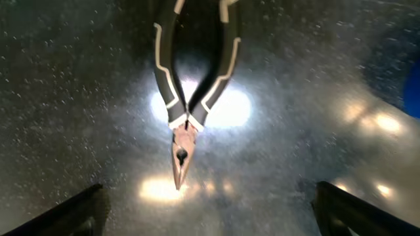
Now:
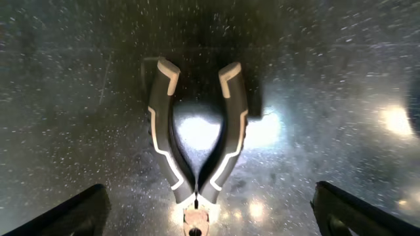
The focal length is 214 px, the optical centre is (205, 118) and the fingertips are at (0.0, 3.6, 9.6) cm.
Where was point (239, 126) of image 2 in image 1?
[231, 51]
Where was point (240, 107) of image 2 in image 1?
[235, 33]
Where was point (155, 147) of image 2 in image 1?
[157, 63]
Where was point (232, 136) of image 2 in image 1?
[225, 60]
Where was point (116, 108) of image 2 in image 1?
[121, 26]
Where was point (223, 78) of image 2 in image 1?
[223, 2]
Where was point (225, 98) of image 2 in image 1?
[223, 23]
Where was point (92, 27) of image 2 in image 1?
out of view
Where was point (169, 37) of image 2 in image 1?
out of view
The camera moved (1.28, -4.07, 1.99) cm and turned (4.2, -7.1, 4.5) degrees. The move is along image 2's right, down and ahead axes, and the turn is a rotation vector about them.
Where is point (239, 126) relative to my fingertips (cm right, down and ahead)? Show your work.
Match in image 1: (231, 51)
Lens distortion: small
With the camera's turn undone = (231, 51) rotated by (-4.2, 7.1, -4.5) degrees = (253, 64)
Disparity in y = 64 - 126 = -62 px
Pixels from centre = 64 - 118 = -54 px
Depth = (focal length * move down - pixels from centre * move ahead) / disparity = (214 * (-4.07) - (-54) * 1.99) / (-62) = (-870.98 - (-107.46)) / (-62) = -763.52 / (-62) = 12.3 cm
Right of the camera = (x - centre x) * depth / focal length = (239 - 205) * 12.3 / 214 = 2.0 cm
Down from the camera = (y - centre y) * depth / focal length = (126 - 118) * 12.3 / 214 = 0.5 cm
From the fingertips = (right, down, depth) - fingertips = (2.0, 0.5, 12.3) - (0.0, 3.6, 9.6) = (2.0, -3.1, 2.7) cm
Would the fingertips close on that exact spot? no
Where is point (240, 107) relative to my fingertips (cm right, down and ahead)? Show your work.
Match in image 1: (235, 33)
Lens distortion: small
With the camera's turn undone = (235, 33) rotated by (-4.2, 7.1, -4.5) degrees = (255, 46)
Disparity in y = 46 - 107 = -61 px
Pixels from centre = 46 - 118 = -72 px
Depth = (focal length * move down - pixels from centre * move ahead) / disparity = (214 * (-4.07) - (-72) * 1.99) / (-61) = (-870.98 - (-143.28)) / (-61) = -727.7 / (-61) = 11.9 cm
Right of the camera = (x - centre x) * depth / focal length = (240 - 205) * 11.9 / 214 = 1.9 cm
Down from the camera = (y - centre y) * depth / focal length = (107 - 118) * 11.9 / 214 = -0.6 cm
From the fingertips = (right, down, depth) - fingertips = (1.9, -0.6, 11.9) - (0.0, 3.6, 9.6) = (1.9, -4.2, 2.3) cm
Would the fingertips close on that exact spot? no
